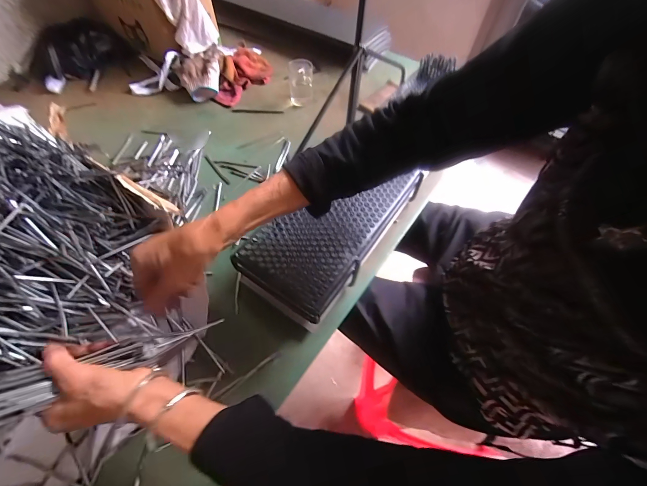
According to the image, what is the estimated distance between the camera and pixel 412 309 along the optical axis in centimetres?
51.1

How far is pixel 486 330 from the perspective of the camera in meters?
0.381

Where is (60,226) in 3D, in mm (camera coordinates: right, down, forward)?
(-373, -23, 419)

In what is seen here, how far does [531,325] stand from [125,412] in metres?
0.375

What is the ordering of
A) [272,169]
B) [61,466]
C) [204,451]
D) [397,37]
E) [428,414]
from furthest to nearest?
[397,37]
[272,169]
[428,414]
[61,466]
[204,451]

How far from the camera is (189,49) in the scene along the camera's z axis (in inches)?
30.14

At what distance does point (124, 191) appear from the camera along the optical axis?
48.9cm

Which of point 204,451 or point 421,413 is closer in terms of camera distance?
point 204,451

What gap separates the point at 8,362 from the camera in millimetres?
365

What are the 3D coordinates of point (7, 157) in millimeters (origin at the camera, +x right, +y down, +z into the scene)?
(-433, -117, 405)

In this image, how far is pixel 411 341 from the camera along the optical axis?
0.492m

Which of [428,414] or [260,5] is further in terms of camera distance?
[260,5]

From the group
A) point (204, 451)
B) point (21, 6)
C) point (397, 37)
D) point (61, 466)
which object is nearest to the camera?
point (204, 451)

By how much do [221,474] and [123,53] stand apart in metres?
1.083

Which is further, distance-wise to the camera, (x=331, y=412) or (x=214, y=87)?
(x=331, y=412)

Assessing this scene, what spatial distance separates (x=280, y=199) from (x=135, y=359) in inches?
9.74

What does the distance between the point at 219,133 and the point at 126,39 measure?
1.550ft

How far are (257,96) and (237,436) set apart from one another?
73.0cm

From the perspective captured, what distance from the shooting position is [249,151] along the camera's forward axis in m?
0.641

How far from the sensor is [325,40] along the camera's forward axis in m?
0.817

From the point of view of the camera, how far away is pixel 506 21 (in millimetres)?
1193

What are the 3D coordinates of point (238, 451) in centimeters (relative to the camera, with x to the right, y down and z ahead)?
(-7.6, 18.7, 26.4)

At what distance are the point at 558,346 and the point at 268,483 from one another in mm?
259
